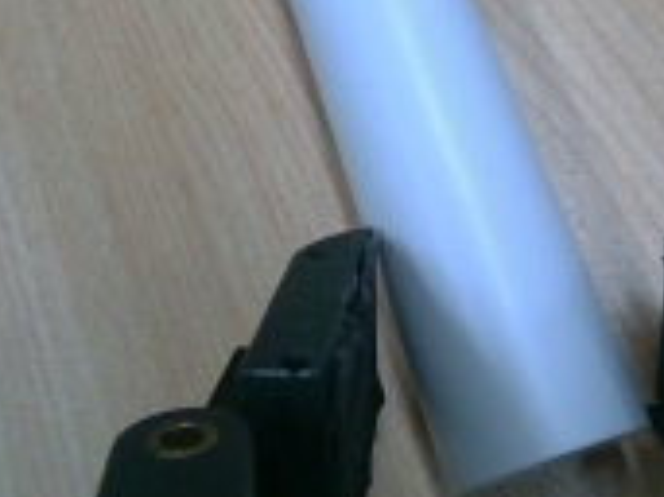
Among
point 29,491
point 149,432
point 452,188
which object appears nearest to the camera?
point 149,432

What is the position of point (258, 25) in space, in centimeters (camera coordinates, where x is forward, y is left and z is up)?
(14.0, 1.2, 3.6)

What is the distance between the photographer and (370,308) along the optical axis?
0.090 m

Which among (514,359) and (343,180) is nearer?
(514,359)

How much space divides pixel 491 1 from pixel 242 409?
87 mm

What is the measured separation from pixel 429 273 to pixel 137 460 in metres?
0.037

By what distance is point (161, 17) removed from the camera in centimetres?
14.4

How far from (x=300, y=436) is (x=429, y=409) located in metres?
0.034

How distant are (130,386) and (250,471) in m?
0.065

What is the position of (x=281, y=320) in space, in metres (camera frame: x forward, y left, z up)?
(0.079, 0.004, -0.007)

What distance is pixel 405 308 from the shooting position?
9.4 cm

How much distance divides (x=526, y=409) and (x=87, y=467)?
68mm

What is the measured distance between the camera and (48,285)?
0.438 ft

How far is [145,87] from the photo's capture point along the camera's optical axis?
14.1 centimetres

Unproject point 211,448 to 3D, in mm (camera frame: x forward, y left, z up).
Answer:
(68, 9, -16)

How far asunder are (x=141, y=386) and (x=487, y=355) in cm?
5.9

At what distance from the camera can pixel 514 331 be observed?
3.37 inches

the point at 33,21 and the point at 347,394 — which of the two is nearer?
the point at 347,394

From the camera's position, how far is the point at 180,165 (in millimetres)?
135

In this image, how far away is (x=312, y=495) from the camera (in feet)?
0.239

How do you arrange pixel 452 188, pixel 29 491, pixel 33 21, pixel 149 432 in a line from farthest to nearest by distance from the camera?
pixel 33 21 > pixel 29 491 > pixel 452 188 > pixel 149 432

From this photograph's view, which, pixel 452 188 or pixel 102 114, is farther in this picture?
pixel 102 114

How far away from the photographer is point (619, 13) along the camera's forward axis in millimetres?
128
